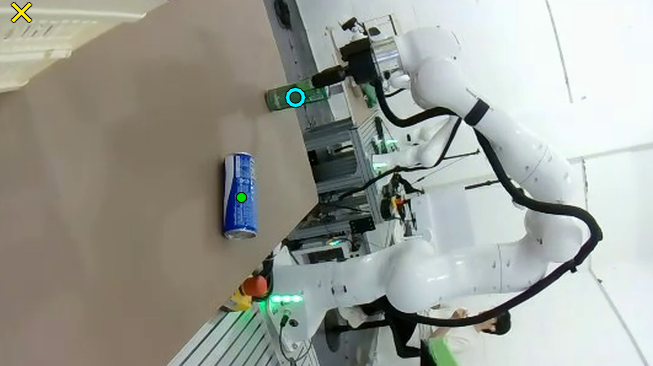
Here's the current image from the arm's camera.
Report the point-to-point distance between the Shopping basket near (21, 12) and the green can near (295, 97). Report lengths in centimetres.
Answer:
About 76.4 centimeters, straight-line.
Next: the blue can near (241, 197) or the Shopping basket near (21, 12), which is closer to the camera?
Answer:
The Shopping basket.
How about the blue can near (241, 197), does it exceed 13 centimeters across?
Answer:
no
